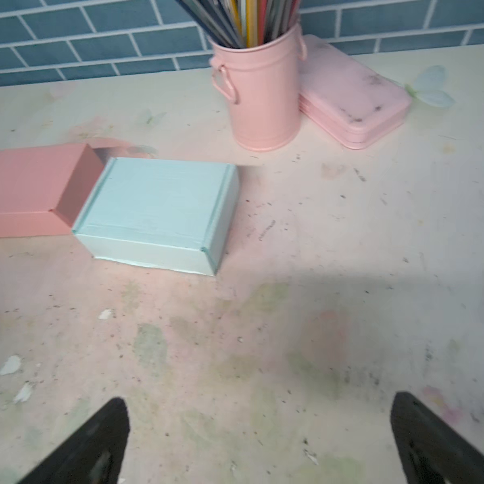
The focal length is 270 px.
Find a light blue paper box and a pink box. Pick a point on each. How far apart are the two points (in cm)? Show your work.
Light blue paper box: at (157, 214), depth ≈ 27.9 cm
Pink box: at (22, 195), depth ≈ 32.3 cm
Gap in the image plane ≈ 17.8 cm
Depth gap = 32.3 - 27.9 = 4.4 cm
Distance = √(gap in the image plane² + depth gap²) = √(17.8² + 4.4²) = 18.3 cm
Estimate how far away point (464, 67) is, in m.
0.372
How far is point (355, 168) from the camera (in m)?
0.321
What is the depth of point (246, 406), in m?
0.227
